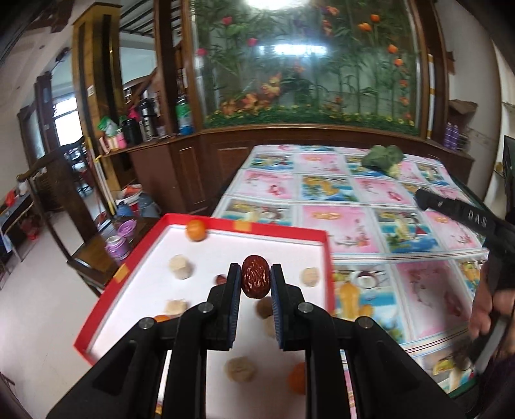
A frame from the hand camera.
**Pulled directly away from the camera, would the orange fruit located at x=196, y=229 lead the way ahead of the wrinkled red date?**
yes

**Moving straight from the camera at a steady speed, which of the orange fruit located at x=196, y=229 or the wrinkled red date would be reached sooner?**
the wrinkled red date

